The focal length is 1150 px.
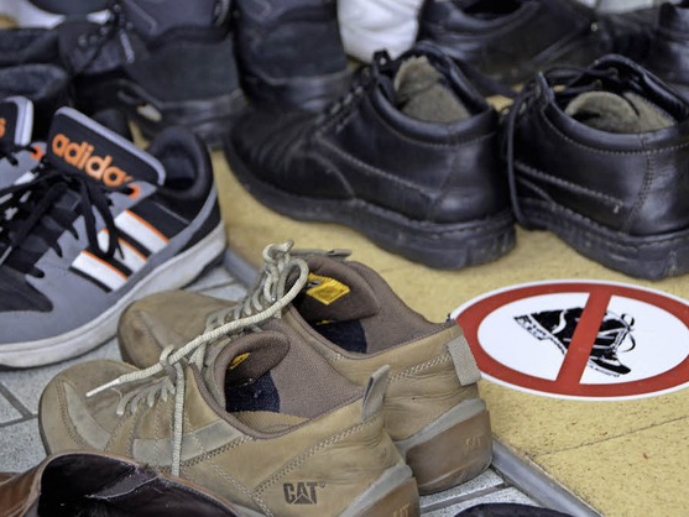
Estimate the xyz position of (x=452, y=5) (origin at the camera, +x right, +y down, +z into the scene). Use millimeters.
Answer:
(295, -694, 3152)

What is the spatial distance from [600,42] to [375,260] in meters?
1.28

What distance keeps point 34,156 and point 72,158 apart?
15 centimetres

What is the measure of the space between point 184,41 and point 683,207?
4.42 ft

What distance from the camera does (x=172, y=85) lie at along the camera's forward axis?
290cm

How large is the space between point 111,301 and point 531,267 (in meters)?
0.83

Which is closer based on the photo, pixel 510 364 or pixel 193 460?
pixel 193 460

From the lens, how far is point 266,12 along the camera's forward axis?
118 inches

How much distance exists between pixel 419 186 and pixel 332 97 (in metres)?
0.85

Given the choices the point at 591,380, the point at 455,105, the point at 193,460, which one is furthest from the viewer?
the point at 455,105

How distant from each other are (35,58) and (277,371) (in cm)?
137

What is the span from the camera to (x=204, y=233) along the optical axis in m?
2.28

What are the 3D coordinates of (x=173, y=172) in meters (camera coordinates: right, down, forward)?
(-0.34, -0.17, 2.30)

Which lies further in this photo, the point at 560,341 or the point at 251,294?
the point at 560,341

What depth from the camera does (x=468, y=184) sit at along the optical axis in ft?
7.22

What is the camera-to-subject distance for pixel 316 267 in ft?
5.34

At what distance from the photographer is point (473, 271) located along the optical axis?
2302mm

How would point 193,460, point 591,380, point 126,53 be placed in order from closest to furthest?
point 193,460 < point 591,380 < point 126,53

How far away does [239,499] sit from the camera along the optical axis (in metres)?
1.44

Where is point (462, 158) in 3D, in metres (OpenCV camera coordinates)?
(0.22, -0.19, 2.17)

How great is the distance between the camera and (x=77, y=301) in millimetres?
2038

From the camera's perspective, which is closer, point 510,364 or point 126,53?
point 510,364

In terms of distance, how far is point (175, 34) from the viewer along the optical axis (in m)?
2.88
